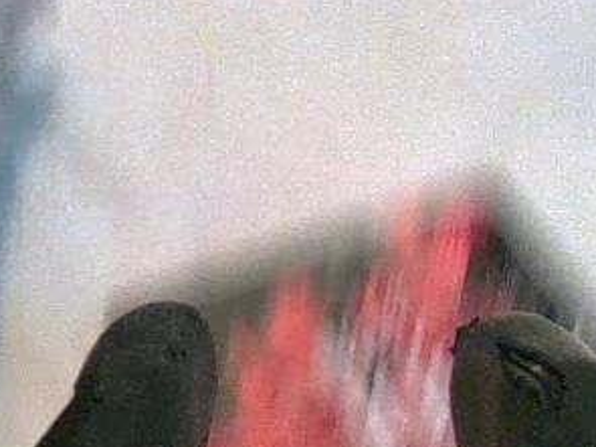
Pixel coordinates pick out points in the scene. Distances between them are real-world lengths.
As the crow flies, pixel x=390, y=199 to pixel x=45, y=373 is 14.8cm.
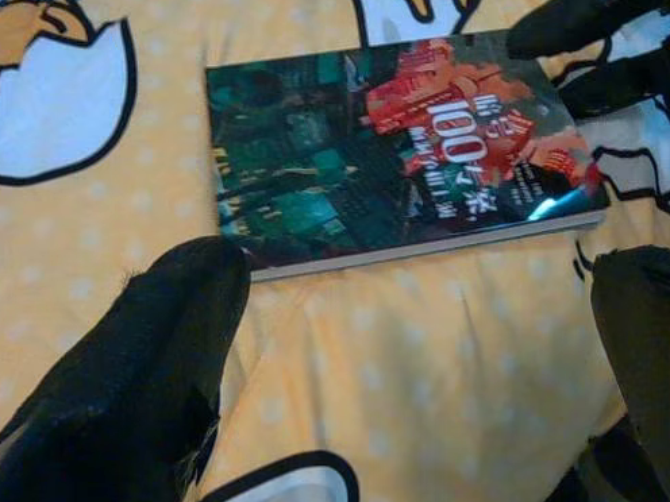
As the crow flies, pixel x=287, y=147 to pixel x=503, y=259 is 12.9cm.
